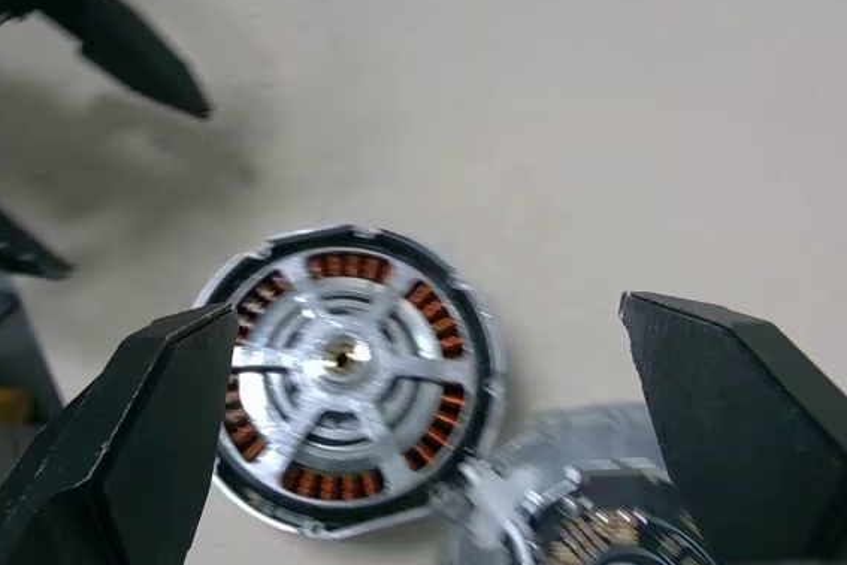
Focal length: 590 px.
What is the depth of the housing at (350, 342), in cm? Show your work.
True size ≈ 9.3 cm
Endpoints: (336, 228), (373, 527)
Apparent size = √((373 − 336)² + (527 − 228)²) = 301 px
Depth = focal length × true size / apparent size = 590 × 9.3 / 301 = 18.2 cm
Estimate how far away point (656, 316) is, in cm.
9.4
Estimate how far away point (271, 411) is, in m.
0.173
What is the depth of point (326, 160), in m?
0.246
